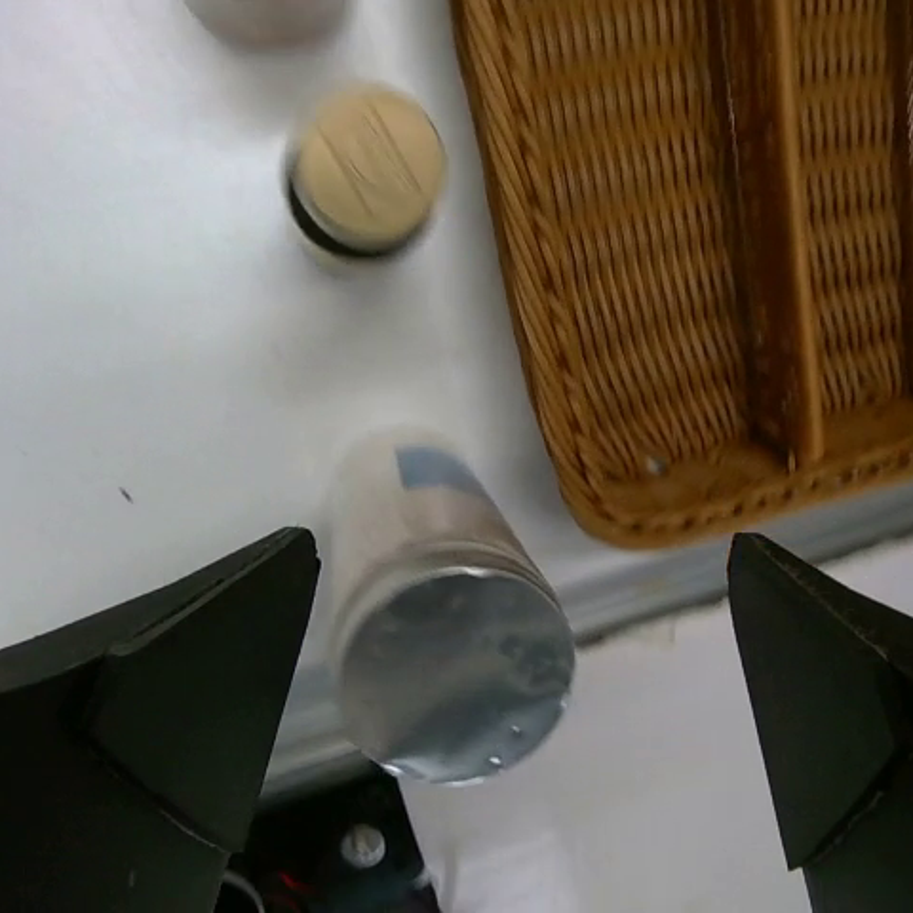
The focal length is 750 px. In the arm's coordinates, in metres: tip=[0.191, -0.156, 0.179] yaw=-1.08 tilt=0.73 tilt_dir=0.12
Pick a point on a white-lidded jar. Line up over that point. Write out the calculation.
White-lidded jar: pixel (451, 636)
Going straight down, the gripper lands at: (411, 421)
Error right in the picture: about -0.011 m (measured parallel to the ground, though from here the point appears right of the landing spot)
Error up in the picture: about -0.027 m
Picture right, in the arm's axes = (cos(yaw), sin(yaw)) = (cos(-1.08), sin(-1.08)) = (0.471, -0.882)
Picture up, in the arm's axes = (-sin(yaw), cos(yaw)) = (0.882, 0.471)
Move = error right * picture right + error up * picture up = -0.011 * (0.471, -0.882) + (-0.027) * (0.882, 0.471) = (-0.029, -0.003) m
Target = tip + move = (0.191, -0.156) + (-0.029, -0.003) = (0.162, -0.159) m
Length of the move = sqrt((-0.029)^2 + (-0.003)^2) = 0.029 m
Already lined up (within 0.02 m)? 0.029 >= 0.02, so no
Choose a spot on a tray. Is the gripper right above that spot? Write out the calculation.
Tray: pixel (832, 248)
Going straight down, the gripper lands at: (411, 421)
Error right in the picture: about 0.185 m
Error up in the picture: about 0.070 m
Picture right, in the arm's axes = (cos(yaw), sin(yaw)) = (cos(-1.08), sin(-1.08)) = (0.471, -0.882)
Picture up, in the arm's axes = (-sin(yaw), cos(yaw)) = (0.882, 0.471)
Move = error right * picture right + error up * picture up = 0.185 * (0.471, -0.882) + 0.070 * (0.882, 0.471) = (0.149, -0.130) m
Target = tip + move = (0.191, -0.156) + (0.149, -0.130) = (0.340, -0.286) m
Length of the move = sqrt(0.149^2 + (-0.130)^2) = 0.198 m
Lined up (within 0.02 m)? 0.198 >= 0.02, so no
